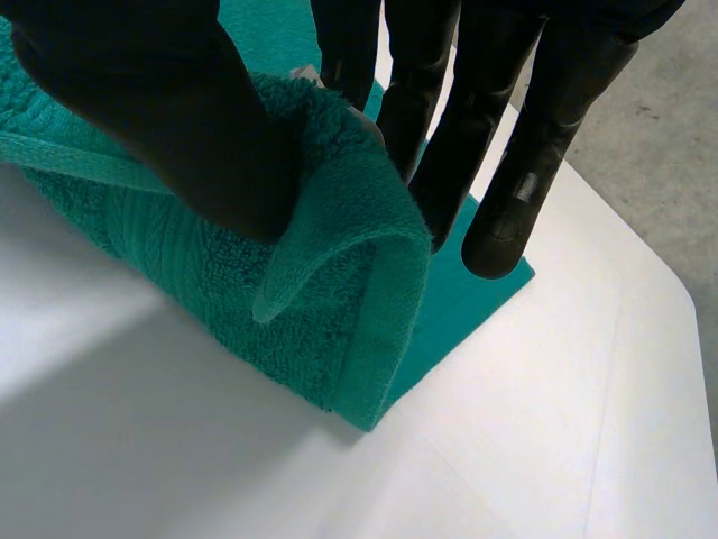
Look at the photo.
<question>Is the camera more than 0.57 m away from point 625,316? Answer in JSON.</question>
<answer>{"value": false}</answer>
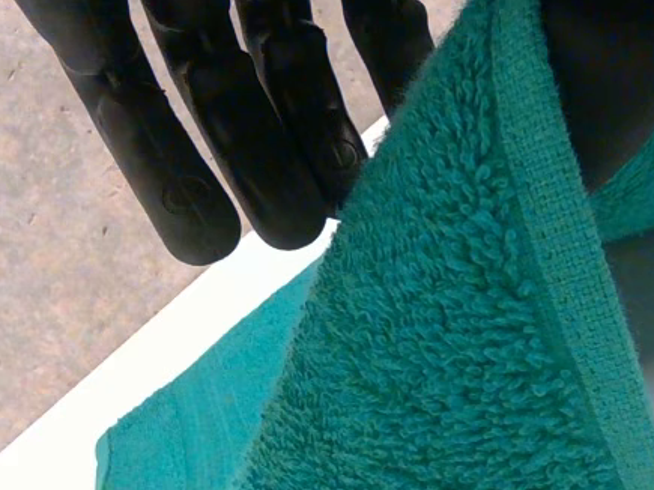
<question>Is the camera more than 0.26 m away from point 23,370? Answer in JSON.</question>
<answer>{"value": true}</answer>
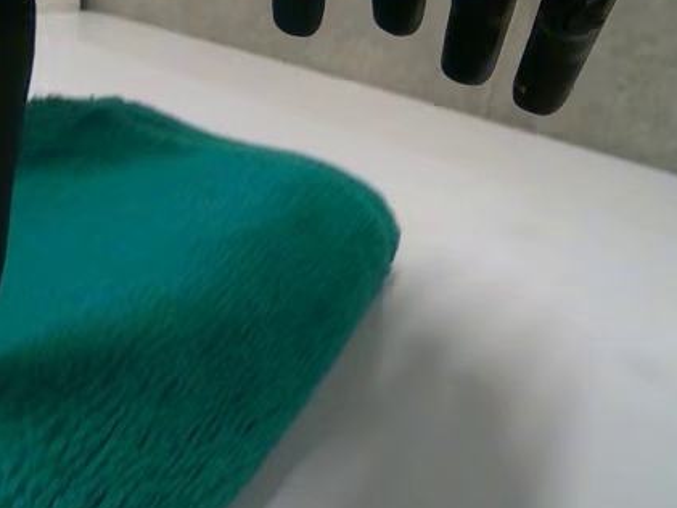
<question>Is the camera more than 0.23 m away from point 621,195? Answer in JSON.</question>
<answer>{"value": true}</answer>
